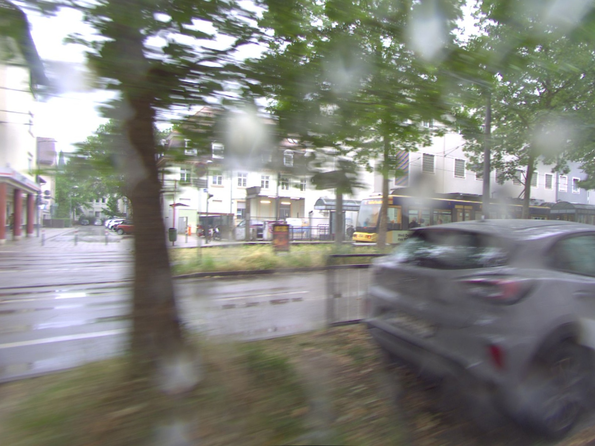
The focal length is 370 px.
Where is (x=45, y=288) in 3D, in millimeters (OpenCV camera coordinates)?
(-5292, 1337, 7973)

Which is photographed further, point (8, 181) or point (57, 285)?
point (8, 181)

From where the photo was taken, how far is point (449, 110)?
2.24m

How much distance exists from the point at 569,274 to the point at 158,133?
139 inches

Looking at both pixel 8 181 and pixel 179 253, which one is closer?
pixel 179 253

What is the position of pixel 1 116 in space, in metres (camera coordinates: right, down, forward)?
(-15.20, -5.28, 19.62)

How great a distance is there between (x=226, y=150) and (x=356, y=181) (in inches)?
1034

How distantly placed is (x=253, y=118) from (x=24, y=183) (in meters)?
27.3

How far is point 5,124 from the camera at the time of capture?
1976 centimetres

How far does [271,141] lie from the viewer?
3.46 metres

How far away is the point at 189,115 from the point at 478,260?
113 inches

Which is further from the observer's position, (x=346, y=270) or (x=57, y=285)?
(x=346, y=270)

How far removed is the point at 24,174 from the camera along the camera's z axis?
2508cm

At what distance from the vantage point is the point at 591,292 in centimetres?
273

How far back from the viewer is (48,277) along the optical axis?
909cm

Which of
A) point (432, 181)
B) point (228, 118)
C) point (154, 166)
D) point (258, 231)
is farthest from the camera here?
point (432, 181)

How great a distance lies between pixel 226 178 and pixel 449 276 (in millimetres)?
2482

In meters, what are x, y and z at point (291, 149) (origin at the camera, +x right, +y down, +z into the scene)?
(-0.06, -0.71, 3.69)

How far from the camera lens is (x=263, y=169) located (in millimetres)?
3867

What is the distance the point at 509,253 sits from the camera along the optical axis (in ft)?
8.71

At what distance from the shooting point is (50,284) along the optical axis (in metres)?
8.33

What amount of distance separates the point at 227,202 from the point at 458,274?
51170 mm

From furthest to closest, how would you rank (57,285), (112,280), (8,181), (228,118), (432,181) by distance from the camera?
1. (432,181)
2. (8,181)
3. (112,280)
4. (57,285)
5. (228,118)
